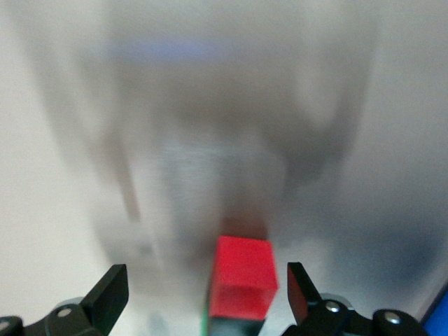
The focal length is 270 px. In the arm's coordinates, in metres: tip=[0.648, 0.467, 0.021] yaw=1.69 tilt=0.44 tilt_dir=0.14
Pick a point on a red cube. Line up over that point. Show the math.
Red cube: at (241, 278)
Going straight down, the gripper lands at: (209, 232)
Gap right in the picture ≈ 0.020 m
Gap up in the picture ≈ -0.004 m
Picture right, in the arm's axes = (cos(yaw), sin(yaw)) = (cos(1.69), sin(1.69)) = (-0.119, 0.993)
Picture up, in the arm's axes = (-sin(yaw), cos(yaw)) = (-0.993, -0.119)
Move = gap right · picture right + gap up · picture up = 0.020 · (-0.119, 0.993) + (-0.004) · (-0.993, -0.119) = (0.002, 0.020) m
Target = tip + move = (0.648, 0.467) + (0.002, 0.020) = (0.650, 0.487) m
Distance to move = √(0.002² + 0.020²) = 0.02010 m
Already lined up (within 0.02 m)? 0.02010 ≥ 0.02, so no
